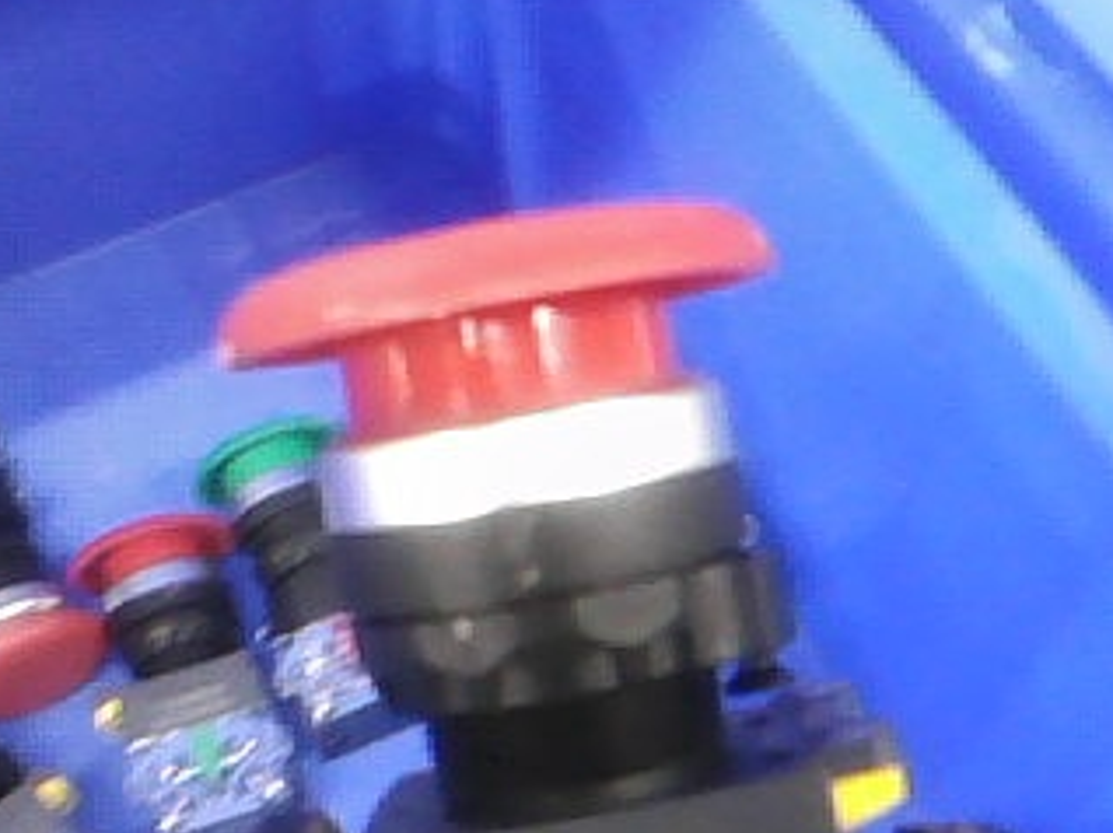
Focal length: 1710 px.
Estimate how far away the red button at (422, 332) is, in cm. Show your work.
Actual span ≈ 3.5 cm
Endpoints: (235, 367), (768, 268)
Span in the image = sqrt((768 - 235)^2 + (367 - 268)^2) = 542 px
Depth = focal length * actual span / span in the image = 1710 * 3.5 / 542 = 11.0 cm
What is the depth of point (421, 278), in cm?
10.2
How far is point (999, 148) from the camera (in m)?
0.34
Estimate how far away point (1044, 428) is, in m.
0.29
